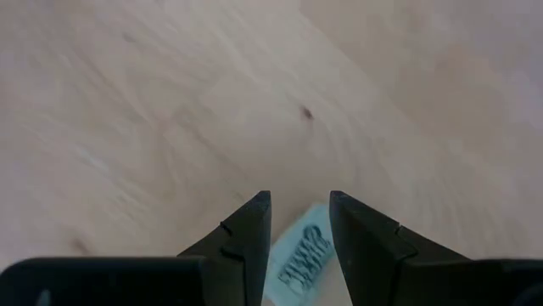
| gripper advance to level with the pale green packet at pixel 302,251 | 1.6 centimeters. |
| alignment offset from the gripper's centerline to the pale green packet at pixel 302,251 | Right by 0.4 centimeters / down by 3.8 centimeters. |
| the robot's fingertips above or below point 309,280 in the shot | Above. |
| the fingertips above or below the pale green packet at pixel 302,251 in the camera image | Above. |
